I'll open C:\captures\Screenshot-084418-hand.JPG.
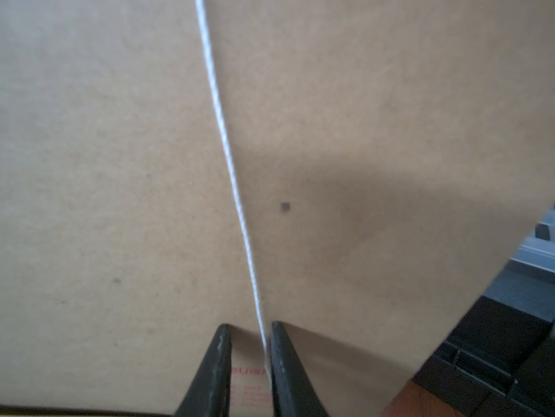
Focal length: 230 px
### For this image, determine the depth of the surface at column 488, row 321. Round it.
19 cm

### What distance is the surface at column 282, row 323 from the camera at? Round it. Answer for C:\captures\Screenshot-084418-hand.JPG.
10 cm

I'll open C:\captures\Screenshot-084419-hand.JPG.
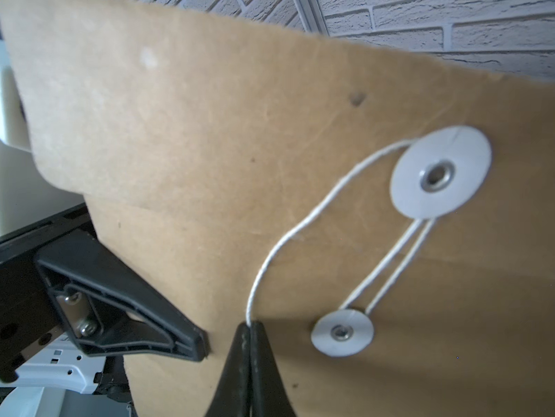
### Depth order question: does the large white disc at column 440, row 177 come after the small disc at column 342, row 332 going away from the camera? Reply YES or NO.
NO

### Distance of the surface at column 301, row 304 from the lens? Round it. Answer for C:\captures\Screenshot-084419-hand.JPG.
8 cm

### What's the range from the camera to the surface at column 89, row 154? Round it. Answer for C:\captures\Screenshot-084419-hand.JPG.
7 cm

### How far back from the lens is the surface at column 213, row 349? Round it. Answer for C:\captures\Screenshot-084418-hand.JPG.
8 cm

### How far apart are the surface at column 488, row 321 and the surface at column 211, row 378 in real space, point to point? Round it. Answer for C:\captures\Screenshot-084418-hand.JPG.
21 cm

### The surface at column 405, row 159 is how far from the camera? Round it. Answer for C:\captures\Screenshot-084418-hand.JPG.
6 cm

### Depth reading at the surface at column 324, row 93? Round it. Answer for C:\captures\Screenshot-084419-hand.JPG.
5 cm

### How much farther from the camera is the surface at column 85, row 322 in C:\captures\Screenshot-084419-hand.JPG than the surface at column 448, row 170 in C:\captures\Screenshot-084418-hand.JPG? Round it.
4 cm

